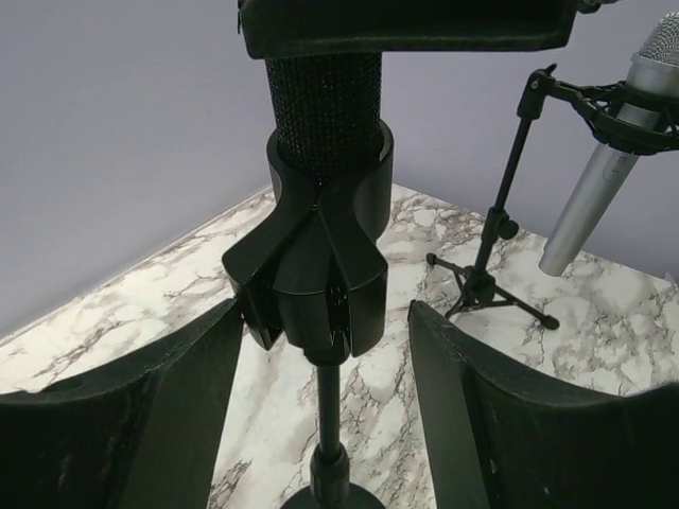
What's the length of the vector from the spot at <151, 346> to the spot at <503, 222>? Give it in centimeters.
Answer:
40.4 centimeters
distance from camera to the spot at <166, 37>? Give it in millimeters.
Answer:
518 millimeters
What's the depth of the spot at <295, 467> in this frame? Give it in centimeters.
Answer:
38.3 centimeters
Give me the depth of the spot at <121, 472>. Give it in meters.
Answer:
0.069 meters
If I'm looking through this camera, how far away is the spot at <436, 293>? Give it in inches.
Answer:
22.6 inches
